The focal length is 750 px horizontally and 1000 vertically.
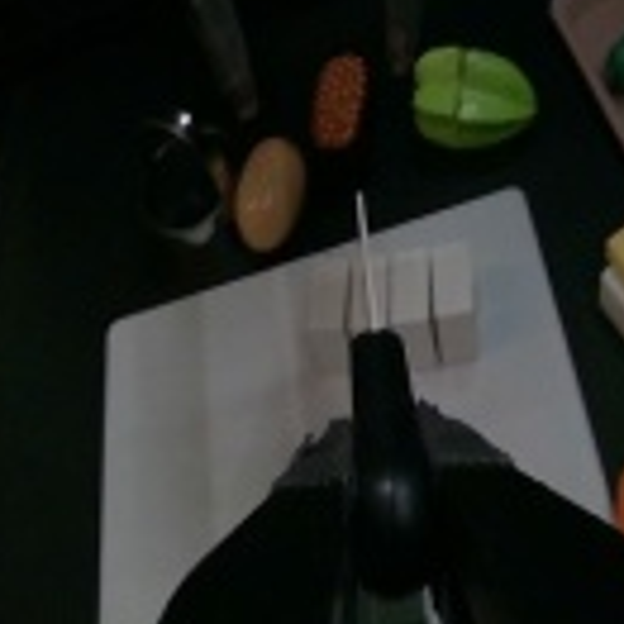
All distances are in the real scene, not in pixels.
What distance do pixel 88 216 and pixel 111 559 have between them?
0.690 feet

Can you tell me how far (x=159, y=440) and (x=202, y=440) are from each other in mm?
28

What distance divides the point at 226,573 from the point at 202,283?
1.363ft

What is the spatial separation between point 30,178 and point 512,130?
364mm

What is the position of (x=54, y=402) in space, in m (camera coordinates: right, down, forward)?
(-0.165, 0.044, 0.488)

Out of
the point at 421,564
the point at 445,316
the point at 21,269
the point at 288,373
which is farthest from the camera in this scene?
the point at 21,269

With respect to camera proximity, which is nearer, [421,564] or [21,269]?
[421,564]

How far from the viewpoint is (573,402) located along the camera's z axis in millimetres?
393

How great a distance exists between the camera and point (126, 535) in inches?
16.90

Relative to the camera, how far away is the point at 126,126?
589 millimetres

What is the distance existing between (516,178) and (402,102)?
0.315 feet

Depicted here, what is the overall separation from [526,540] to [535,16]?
1.608ft

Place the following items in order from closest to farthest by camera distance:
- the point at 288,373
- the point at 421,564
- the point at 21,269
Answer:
1. the point at 421,564
2. the point at 288,373
3. the point at 21,269

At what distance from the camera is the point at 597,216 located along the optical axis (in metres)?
0.44

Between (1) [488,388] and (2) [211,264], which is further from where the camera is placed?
(2) [211,264]

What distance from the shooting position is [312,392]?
43.7 cm

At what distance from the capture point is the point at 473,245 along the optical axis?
0.45 meters

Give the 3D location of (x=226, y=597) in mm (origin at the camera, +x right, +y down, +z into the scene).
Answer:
(-10, 24, 85)

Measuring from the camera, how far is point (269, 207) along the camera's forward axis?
47.1cm

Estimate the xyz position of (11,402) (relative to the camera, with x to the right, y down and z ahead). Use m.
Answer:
(-0.196, 0.045, 0.498)

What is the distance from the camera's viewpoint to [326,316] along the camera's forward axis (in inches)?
16.18

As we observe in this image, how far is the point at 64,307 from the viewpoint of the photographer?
524mm

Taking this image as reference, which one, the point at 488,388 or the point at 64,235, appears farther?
the point at 64,235
